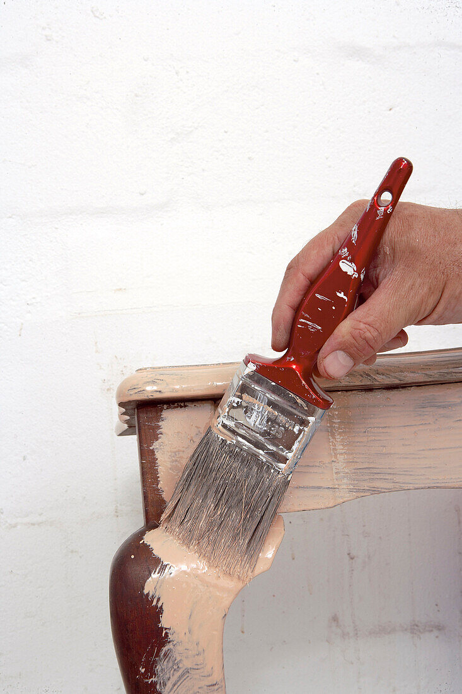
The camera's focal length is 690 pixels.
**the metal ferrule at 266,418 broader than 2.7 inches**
nope

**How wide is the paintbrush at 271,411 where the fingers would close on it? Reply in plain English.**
I'd say 2.0 inches.

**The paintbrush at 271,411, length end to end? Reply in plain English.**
I'd guess 9.3 inches.

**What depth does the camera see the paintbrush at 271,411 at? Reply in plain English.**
Looks like 14.0 inches.

